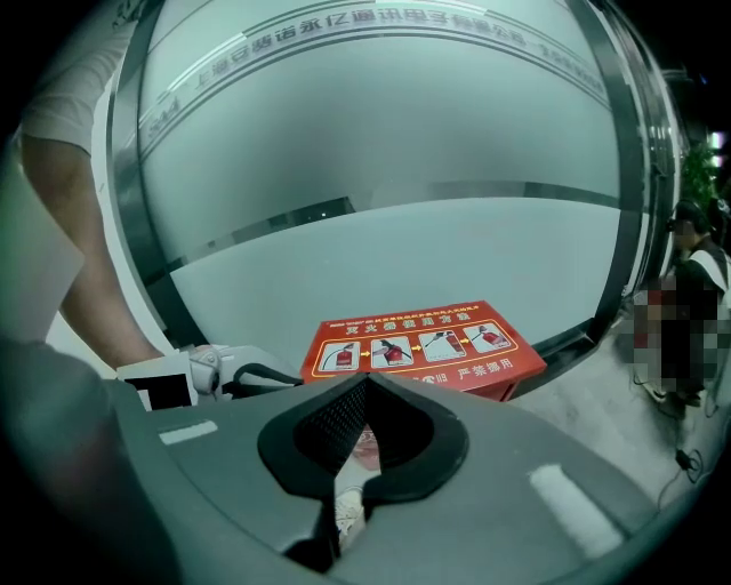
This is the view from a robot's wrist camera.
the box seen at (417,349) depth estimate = 26 centimeters.
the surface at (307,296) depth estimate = 45 centimeters.
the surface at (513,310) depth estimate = 49 centimeters.
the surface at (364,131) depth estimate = 29 centimeters.
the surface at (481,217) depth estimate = 37 centimeters.
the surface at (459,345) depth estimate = 25 centimeters.
